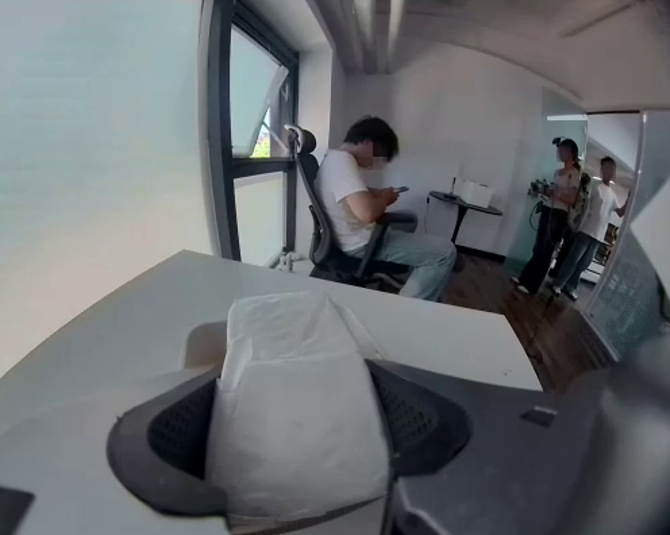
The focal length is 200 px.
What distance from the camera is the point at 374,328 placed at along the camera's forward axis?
0.772ft

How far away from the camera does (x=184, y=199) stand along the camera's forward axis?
629mm

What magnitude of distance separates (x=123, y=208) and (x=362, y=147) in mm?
1040

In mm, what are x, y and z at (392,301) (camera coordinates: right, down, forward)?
(81, 48, 283)

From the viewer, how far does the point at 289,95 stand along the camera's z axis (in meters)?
1.226

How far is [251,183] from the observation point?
43.81 inches

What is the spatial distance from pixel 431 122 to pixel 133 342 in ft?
9.022

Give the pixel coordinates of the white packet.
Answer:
(291,412)

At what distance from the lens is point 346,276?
1.197 m

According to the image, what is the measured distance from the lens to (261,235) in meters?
1.410

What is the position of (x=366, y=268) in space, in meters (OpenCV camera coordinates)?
(0.170, 0.004, 1.095)

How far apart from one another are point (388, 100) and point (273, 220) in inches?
73.05

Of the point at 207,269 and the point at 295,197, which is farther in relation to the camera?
the point at 295,197

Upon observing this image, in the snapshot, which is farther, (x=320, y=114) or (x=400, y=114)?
(x=400, y=114)

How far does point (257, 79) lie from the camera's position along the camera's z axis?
0.993 meters

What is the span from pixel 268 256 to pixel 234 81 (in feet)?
4.125

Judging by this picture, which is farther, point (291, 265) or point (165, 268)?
point (291, 265)

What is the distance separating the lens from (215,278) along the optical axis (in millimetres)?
280
